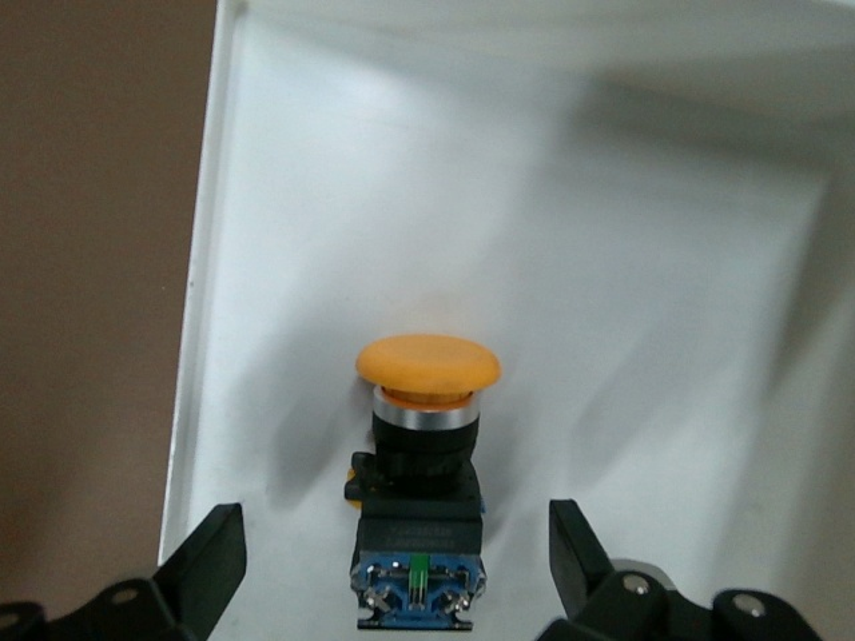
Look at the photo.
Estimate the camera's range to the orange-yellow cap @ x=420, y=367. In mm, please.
142
